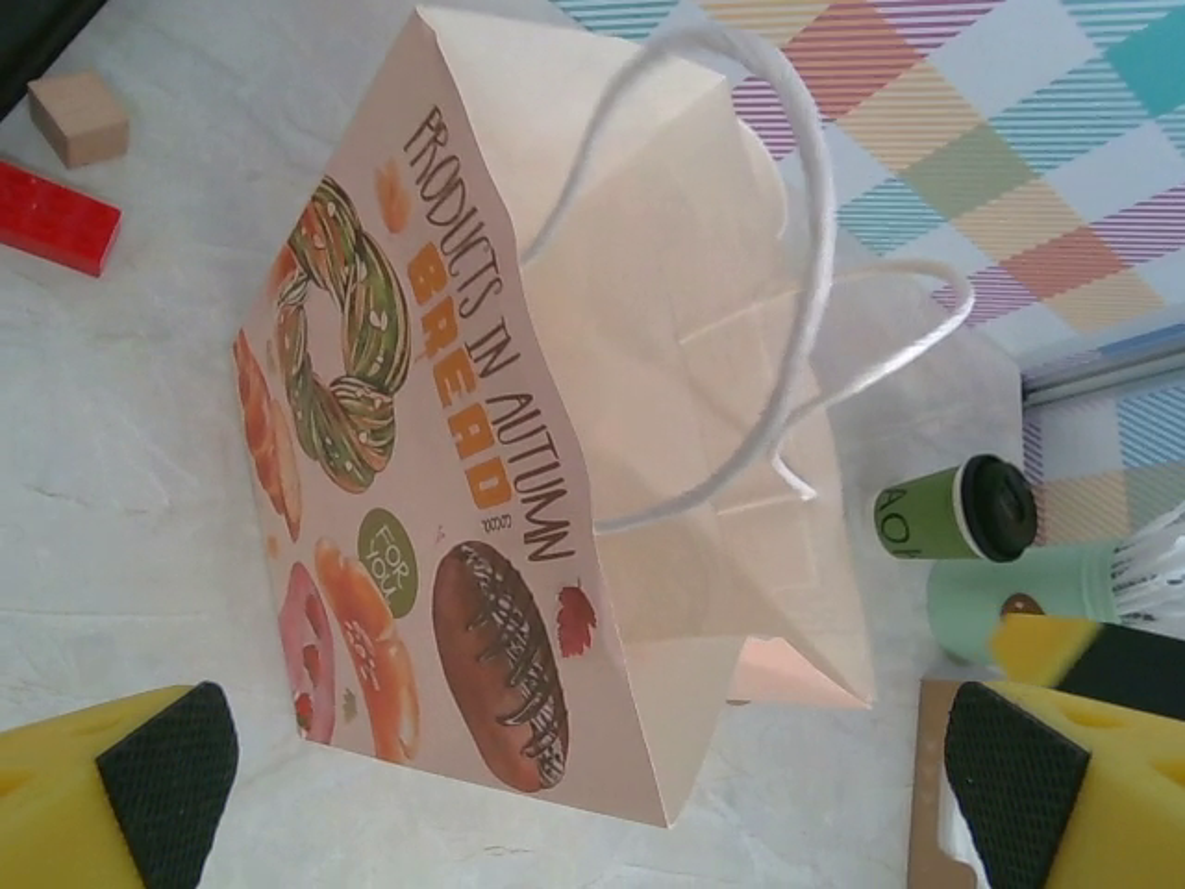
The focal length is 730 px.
To spot the wooden cube at (80, 115) near the end of an edge-to-edge sweep of the photo, should the sweep begin at the right or left edge?
right
What sign is the wooden cube at (80, 115)'s horizontal offset from centre if leftward counts as positive, negative or positive?
positive
